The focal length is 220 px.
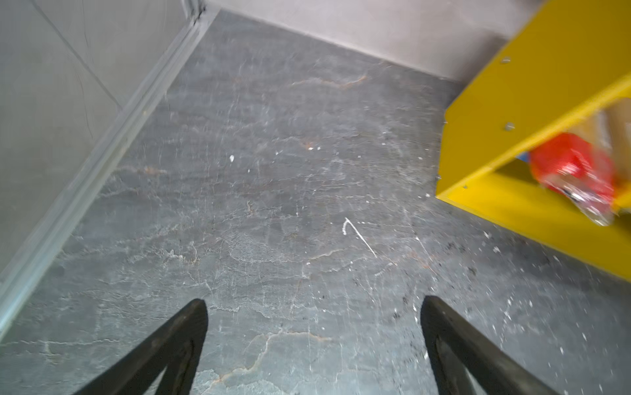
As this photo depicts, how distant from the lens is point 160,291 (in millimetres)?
269

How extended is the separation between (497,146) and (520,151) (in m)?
0.030

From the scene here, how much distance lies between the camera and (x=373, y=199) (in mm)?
360

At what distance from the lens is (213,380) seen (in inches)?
9.64

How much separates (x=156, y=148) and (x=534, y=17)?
55.9 centimetres

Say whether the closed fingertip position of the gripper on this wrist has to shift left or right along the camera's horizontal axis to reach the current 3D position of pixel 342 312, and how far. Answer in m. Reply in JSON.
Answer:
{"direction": "right", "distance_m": 0.037}

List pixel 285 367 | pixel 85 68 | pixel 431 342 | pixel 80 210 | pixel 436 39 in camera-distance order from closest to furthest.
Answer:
pixel 431 342 < pixel 285 367 < pixel 80 210 < pixel 85 68 < pixel 436 39

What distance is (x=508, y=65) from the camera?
1.020ft

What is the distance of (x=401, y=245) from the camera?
33.7 cm

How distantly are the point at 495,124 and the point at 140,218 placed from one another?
491 millimetres

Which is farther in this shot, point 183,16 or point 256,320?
point 183,16

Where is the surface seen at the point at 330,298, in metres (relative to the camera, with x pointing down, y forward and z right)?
(0.138, 0.294, 0.020)

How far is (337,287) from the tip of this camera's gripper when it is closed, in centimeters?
22.2

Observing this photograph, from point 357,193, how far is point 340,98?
0.189 meters

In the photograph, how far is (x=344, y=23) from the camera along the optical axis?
1.581 ft

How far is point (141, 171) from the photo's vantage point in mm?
323

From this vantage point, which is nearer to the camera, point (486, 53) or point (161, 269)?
point (161, 269)

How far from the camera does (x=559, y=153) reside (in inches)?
8.54

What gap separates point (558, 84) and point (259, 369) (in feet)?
1.400

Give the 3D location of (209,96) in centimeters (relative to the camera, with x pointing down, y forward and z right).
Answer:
(-15.1, 39.2, -18.8)

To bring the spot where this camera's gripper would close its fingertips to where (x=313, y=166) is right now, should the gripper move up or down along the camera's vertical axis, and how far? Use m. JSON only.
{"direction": "up", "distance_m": 0.084}

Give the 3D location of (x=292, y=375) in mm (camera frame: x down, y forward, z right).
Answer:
(205, 257, -27)

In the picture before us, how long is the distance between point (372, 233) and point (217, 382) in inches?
10.08

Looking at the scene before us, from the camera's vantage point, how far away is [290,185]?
1.141ft

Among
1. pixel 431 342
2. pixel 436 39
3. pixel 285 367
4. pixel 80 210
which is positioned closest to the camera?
pixel 431 342

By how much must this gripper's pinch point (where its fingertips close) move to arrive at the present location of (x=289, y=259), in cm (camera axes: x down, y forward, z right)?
(4.2, 21.1, -3.5)
